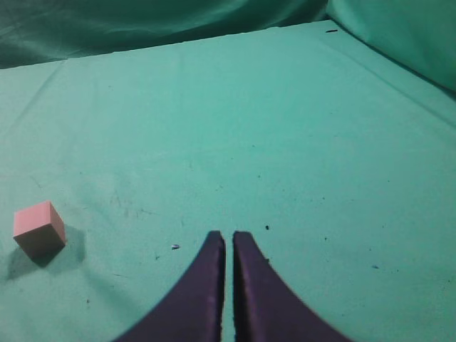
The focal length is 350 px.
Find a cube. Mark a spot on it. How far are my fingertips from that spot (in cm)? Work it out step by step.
Where the fingertips would meet: pixel (226, 231), depth ≈ 12.1 cm
Cube: pixel (38, 224), depth ≈ 29.0 cm
Ahead = object depth - fingertip depth = 29.0 - 12.1 = 16.9 cm
Right of the fingertips ≈ -15.6 cm
Down from the fingertips ≈ 2.9 cm
Total distance = √(ahead² + right² + down²) = √(16.9² + (-15.6)² + 2.9²) = 23.2 cm
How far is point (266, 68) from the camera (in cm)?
54.6
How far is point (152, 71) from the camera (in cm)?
58.8
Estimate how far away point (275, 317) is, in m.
0.069
